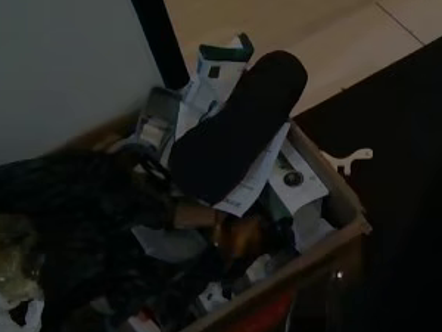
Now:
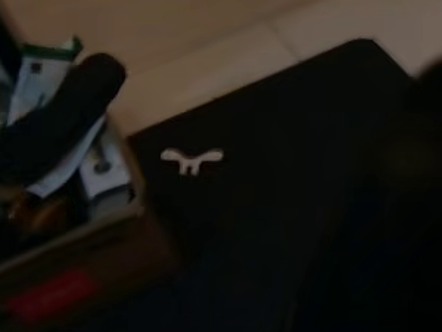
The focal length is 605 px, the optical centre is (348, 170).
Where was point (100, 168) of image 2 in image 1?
[291, 180]
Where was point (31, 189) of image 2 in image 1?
[221, 208]
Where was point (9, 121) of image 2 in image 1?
[178, 133]
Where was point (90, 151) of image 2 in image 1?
[277, 161]
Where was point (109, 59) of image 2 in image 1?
[290, 59]
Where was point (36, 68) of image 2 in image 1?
[214, 72]
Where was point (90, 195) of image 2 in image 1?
[290, 212]
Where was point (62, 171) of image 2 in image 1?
[252, 186]
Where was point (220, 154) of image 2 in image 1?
[369, 151]
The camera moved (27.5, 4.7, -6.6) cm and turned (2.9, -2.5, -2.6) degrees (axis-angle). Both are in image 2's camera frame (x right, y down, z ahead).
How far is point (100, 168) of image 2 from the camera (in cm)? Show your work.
In image 1: (291, 180)
Lens distortion: small
Corrected for the turn = (291, 180) rotated by (-2.9, 2.5, 2.6) degrees = (316, 209)
Shift in x = 316 − 100 = 216 px
Pixels from centre = 316 − 348 = -32 px
Depth = (focal length × move right − pixels from centre × move ahead) / shift = (605 × 27.5 − (-32) × (-6.6)) / 216 = (16637.5 − 211.2) / 216 = 16426.3 / 216 = 76.0 cm
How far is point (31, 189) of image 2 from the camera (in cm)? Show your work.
In image 1: (221, 208)
Lens distortion: small
Corrected for the turn = (221, 208) rotated by (-2.9, 2.5, 2.6) degrees = (246, 233)
Shift in x = 246 − 31 = 215 px
Pixels from centre = 246 − 348 = -102 px
Depth = (focal length × move right − pixels from centre × move ahead) / shift = (605 × 27.5 − (-102) × (-6.6)) / 215 = (16637.5 − 673.2) / 215 = 15964.3 / 215 = 74.3 cm
